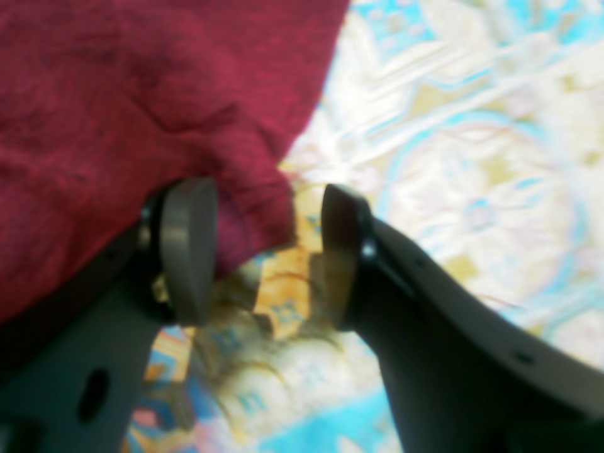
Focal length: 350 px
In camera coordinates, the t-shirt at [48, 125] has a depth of 0.130 m.
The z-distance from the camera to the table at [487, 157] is 0.153 m.
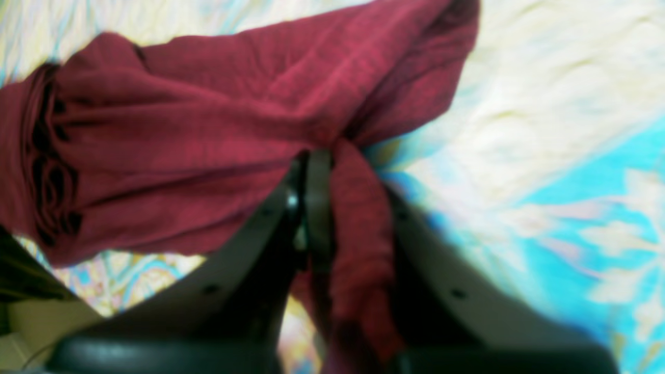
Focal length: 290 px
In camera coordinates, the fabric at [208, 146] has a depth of 0.151 m.
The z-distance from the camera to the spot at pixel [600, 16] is 0.094 m.
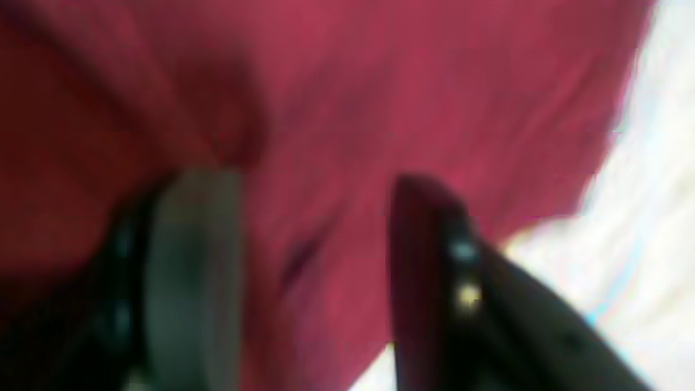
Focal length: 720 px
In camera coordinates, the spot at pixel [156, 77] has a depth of 0.151 m.
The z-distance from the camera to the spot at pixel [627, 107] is 0.209 m.
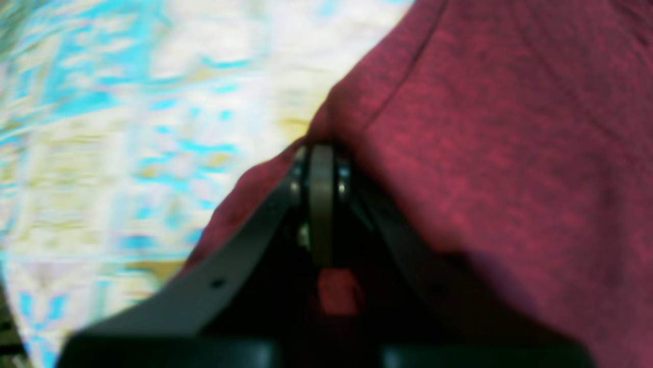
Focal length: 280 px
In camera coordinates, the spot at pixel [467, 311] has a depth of 0.050 m.
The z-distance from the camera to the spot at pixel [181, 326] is 0.045 m.
